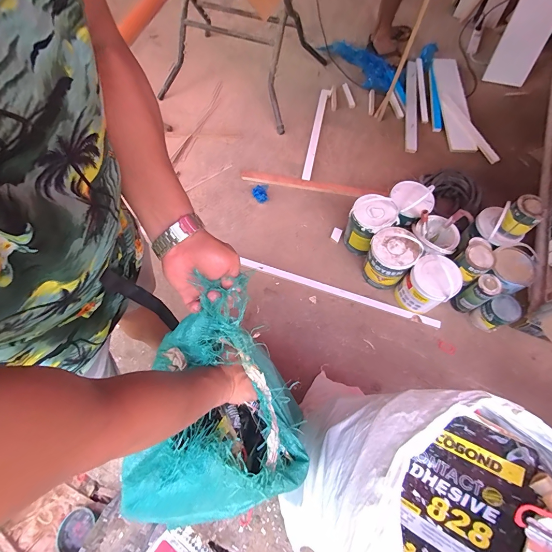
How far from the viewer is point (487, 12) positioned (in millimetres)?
2021

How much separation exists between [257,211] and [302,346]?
69.6cm

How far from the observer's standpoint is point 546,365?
1.227m

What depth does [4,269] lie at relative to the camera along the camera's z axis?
8.17 inches

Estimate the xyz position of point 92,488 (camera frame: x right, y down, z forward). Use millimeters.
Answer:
(-698, 809, 1182)

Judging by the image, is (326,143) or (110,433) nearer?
(110,433)

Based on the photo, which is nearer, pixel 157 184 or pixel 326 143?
pixel 157 184

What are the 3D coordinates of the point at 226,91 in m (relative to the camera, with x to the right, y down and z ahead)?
(-0.298, -1.110, 1.868)

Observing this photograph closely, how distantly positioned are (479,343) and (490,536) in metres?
1.023

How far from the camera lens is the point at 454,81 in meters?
1.851

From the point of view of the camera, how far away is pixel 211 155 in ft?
5.620

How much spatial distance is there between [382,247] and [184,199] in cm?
95.2

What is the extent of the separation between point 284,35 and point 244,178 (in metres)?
0.815

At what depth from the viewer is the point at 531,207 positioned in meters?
1.129

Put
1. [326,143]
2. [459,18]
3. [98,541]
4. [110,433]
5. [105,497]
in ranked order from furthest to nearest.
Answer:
1. [459,18]
2. [326,143]
3. [105,497]
4. [98,541]
5. [110,433]

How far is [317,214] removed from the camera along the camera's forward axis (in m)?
1.491

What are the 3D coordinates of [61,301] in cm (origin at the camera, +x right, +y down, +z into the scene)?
(-21.4, 2.5, 30.9)

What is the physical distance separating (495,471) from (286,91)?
1848 mm

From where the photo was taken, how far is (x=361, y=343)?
1.247 meters

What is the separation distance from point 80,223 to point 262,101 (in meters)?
1.814

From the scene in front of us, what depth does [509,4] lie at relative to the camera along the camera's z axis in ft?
6.150

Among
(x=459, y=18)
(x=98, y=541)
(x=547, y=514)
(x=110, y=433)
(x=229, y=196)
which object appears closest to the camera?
(x=110, y=433)
